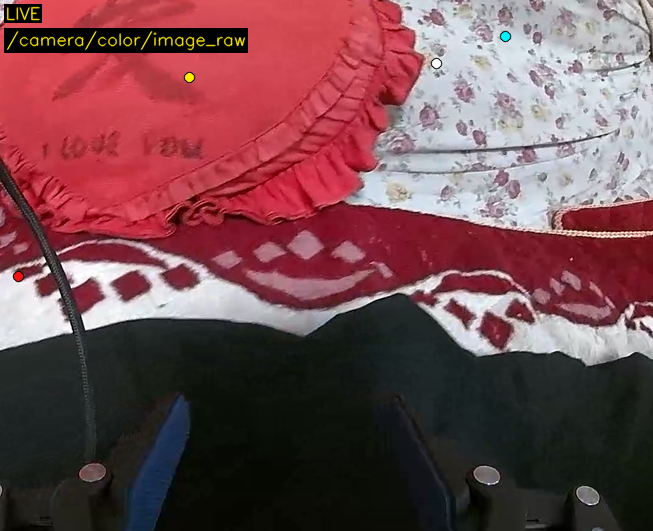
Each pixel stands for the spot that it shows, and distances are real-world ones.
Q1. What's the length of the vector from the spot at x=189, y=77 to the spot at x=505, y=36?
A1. 16.8 inches.

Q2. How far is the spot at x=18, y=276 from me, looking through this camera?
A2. 7.4 inches.

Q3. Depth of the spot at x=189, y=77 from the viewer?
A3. 9.2 inches.

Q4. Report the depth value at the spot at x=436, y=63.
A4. 14.9 inches.

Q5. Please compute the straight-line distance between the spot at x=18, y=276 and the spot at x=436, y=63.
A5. 17.8 inches.

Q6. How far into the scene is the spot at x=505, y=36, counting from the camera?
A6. 15.9 inches.

